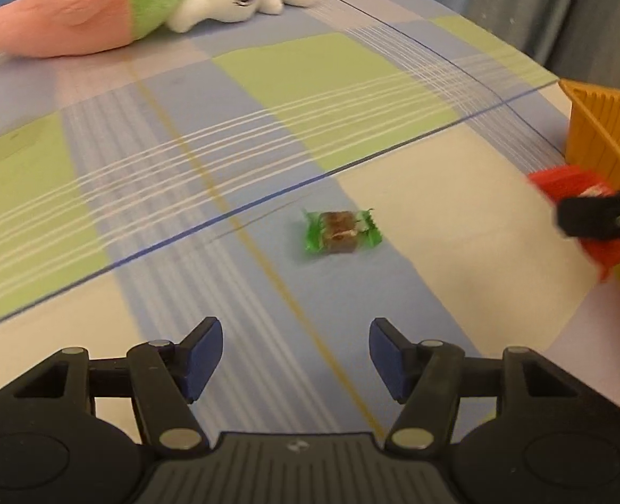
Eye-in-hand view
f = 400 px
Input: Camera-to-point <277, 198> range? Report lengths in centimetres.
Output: Roughly 24.1 centimetres.
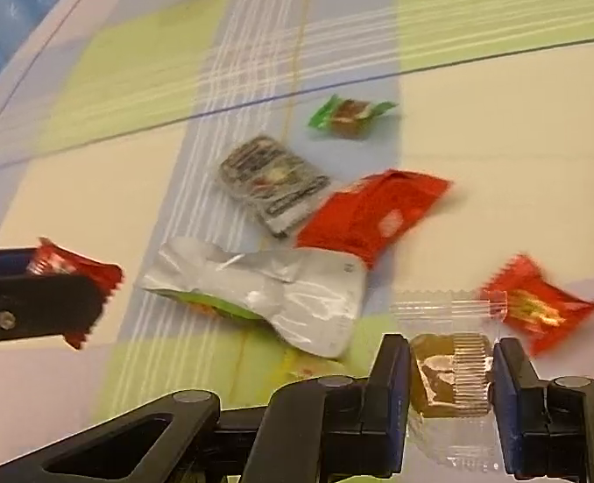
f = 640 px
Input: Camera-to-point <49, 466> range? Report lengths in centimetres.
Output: Roughly 7.6 centimetres.
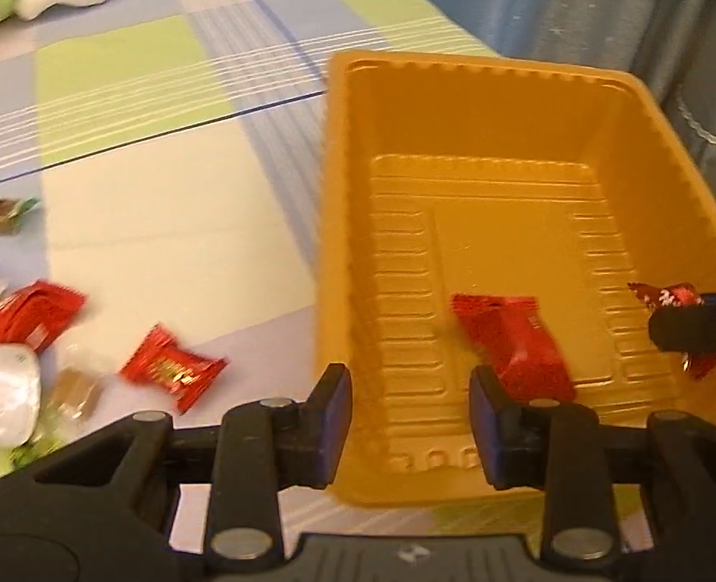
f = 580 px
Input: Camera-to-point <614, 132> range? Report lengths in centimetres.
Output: Roughly 35.9 centimetres.
